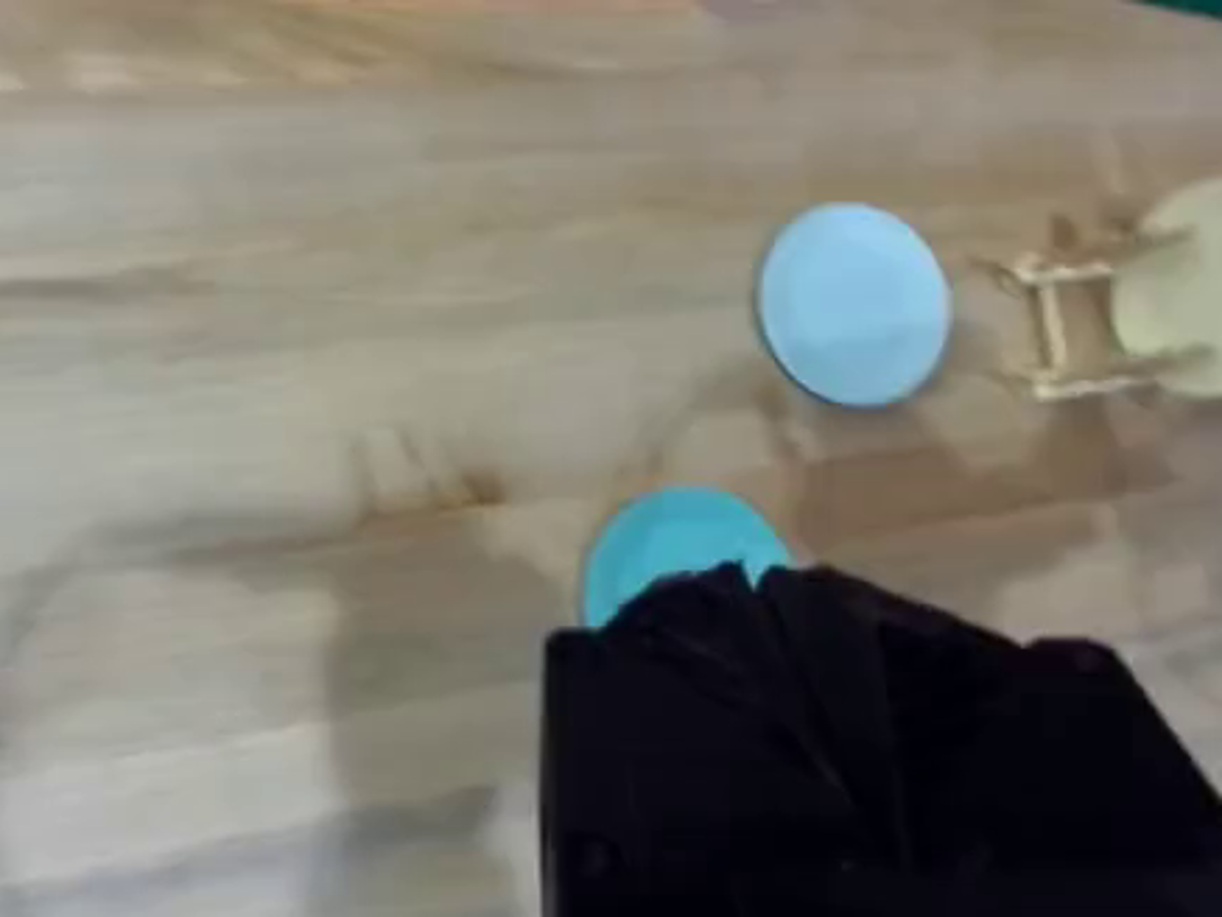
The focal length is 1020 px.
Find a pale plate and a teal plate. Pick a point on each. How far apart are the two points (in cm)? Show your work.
Pale plate: at (854, 303), depth ≈ 56.6 cm
Teal plate: at (675, 549), depth ≈ 53.0 cm
Offset in the image plane ≈ 17.1 cm
Depth offset = 56.6 - 53.0 = 3.6 cm
Total distance = √(offset in the image plane² + depth offset²) = √(17.1² + 3.6²) = 17.5 cm
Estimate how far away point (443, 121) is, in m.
0.530
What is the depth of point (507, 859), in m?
0.501
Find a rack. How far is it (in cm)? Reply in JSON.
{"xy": [1066, 308], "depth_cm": 60.1}
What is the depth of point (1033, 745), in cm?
14.4
